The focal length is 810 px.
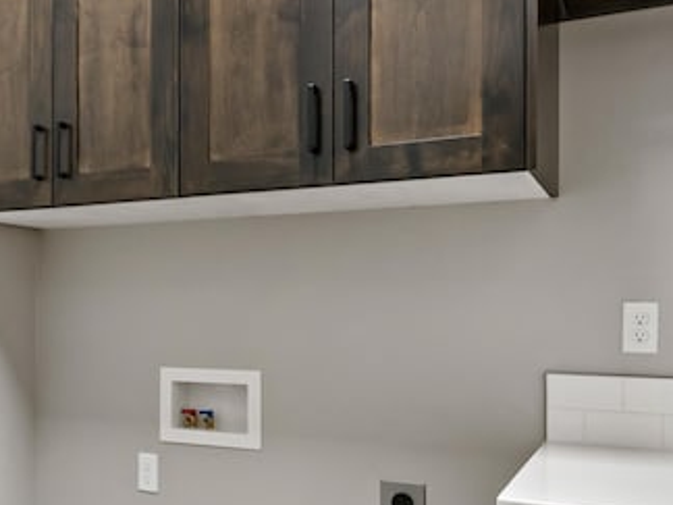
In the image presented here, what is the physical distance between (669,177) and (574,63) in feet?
1.08

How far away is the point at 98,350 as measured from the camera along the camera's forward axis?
2.37 metres

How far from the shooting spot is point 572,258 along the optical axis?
192 centimetres

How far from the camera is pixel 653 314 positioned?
185cm

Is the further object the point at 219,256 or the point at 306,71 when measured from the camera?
the point at 219,256

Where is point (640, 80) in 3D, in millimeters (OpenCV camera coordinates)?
(640, -363, 1894)

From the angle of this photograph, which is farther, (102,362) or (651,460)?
(102,362)

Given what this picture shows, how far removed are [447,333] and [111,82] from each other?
100cm

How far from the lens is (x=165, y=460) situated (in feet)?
7.42

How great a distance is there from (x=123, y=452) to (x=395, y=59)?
1.39 meters

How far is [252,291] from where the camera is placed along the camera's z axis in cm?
219

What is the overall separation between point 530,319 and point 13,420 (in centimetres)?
152

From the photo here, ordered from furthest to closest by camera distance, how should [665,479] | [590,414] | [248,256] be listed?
[248,256] > [590,414] > [665,479]

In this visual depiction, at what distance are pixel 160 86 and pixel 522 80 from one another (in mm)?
783

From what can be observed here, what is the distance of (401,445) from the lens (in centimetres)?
203

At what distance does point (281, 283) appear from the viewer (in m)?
2.16

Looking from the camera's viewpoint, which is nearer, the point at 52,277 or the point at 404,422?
the point at 404,422

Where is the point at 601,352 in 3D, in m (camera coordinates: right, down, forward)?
(0.58, 0.23, 1.88)

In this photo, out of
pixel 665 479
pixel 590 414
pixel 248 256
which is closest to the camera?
pixel 665 479

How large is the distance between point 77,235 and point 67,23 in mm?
698

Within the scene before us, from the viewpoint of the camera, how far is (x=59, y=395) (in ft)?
7.90

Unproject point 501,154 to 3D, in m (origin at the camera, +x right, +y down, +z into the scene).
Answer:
(0.30, -0.18, 1.57)

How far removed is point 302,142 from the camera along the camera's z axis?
5.62 feet
